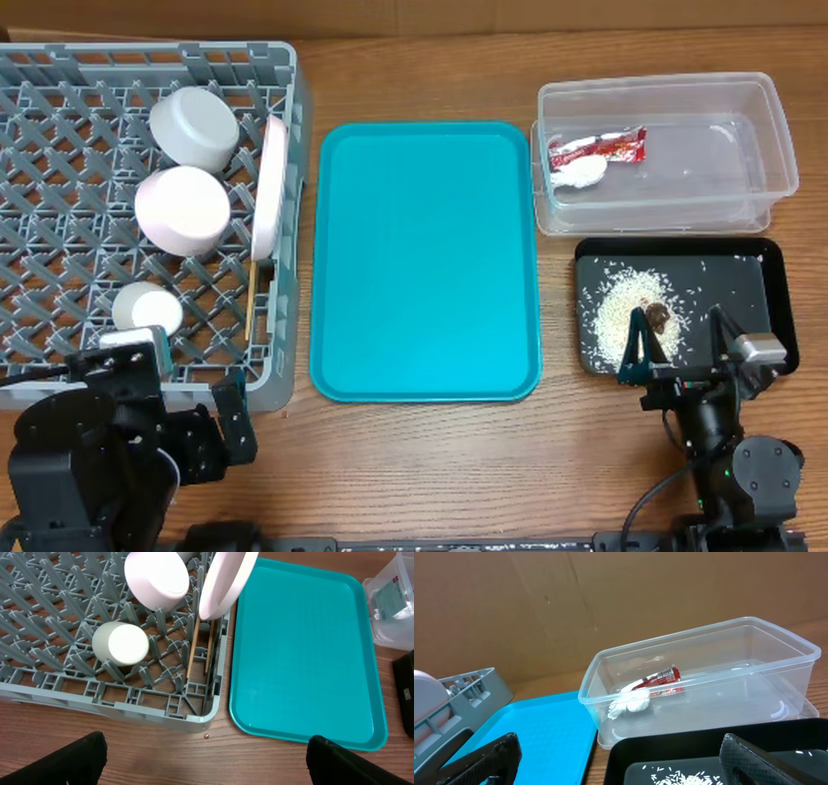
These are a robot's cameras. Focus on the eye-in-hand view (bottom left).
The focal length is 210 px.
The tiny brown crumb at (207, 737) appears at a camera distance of fourteen inches.
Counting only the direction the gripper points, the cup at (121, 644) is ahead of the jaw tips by eight inches.
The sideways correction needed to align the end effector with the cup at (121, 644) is five inches left.
